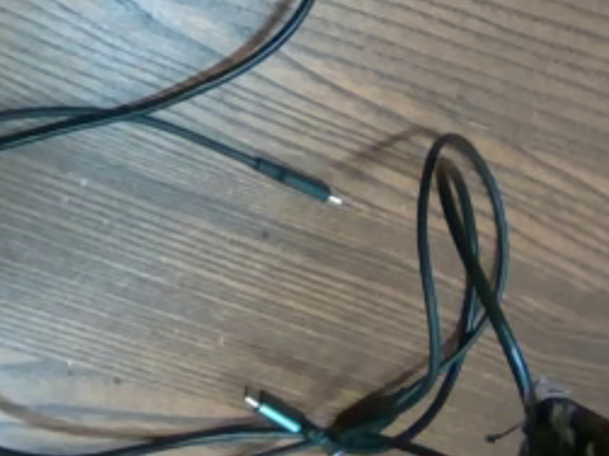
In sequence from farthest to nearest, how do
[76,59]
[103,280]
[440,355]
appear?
[440,355], [103,280], [76,59]

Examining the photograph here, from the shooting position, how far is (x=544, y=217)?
1.366 feet

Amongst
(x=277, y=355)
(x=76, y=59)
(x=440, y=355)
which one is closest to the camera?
(x=76, y=59)

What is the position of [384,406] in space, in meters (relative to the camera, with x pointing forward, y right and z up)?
(0.408, 0.036, -0.086)

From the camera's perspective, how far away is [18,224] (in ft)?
1.030

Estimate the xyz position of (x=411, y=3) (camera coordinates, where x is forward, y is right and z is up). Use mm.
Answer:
(359, 47, 100)

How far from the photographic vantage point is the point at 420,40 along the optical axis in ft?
1.201

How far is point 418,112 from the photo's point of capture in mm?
375

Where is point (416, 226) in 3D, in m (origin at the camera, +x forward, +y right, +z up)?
(0.389, 0.050, 0.001)

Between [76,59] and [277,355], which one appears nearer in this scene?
[76,59]

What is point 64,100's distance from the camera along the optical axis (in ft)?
1.013

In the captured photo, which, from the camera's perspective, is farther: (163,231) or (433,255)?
(433,255)

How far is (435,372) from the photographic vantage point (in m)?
0.411

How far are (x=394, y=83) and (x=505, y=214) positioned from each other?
0.295ft

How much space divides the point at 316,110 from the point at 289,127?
0.56 inches

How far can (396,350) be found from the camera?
402mm

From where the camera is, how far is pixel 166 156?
33.2 centimetres

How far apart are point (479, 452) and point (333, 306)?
120mm

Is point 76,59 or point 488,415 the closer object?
point 76,59

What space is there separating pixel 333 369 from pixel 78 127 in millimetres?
169

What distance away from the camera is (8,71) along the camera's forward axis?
11.69 inches

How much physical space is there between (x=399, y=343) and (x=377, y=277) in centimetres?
3.7

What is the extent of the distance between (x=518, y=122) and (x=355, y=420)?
0.163 m
